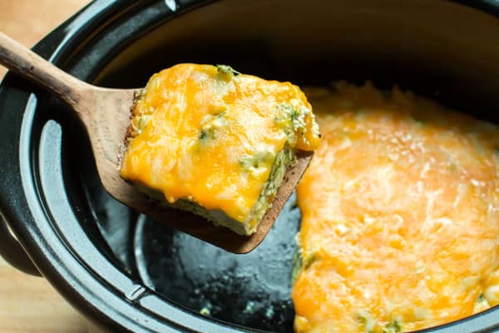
Q: Which one is farther, camera-wise: the slice of casserole seen at [216, 141] or the point at [456, 106]? Reply in plain English.
A: In terms of distance to the camera, between the slice of casserole seen at [216, 141] and the point at [456, 106] the larger belongs to the point at [456, 106].
Q: From the camera, how far is the point at [462, 260] (mm)? Reply in plain English.
A: Measured from the camera, the point at [462, 260] is 527 millimetres away.
Q: Could you tell me how far apart the slice of casserole seen at [216, 141] and the point at [462, 260] really are (mm)? Reply in plain English.
A: The distance from the slice of casserole seen at [216, 141] to the point at [462, 260] is 163 millimetres.
Q: The point at [496, 67] — depth (mm)? Reply in plain English.
A: The range from the camera to the point at [496, 67] is 563 millimetres.
